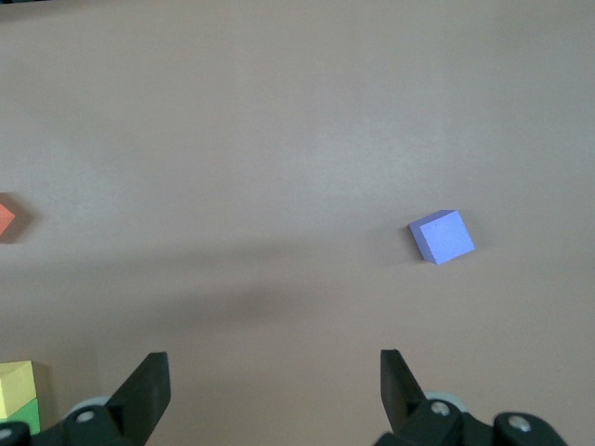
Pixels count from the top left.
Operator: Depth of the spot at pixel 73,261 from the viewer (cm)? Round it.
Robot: 58
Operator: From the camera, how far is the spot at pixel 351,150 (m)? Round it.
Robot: 0.56
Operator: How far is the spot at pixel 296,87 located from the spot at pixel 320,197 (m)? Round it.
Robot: 0.17
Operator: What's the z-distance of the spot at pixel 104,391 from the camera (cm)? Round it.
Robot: 60
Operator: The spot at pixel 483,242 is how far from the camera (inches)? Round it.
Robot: 22
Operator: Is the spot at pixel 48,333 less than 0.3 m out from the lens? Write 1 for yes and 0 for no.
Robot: 0
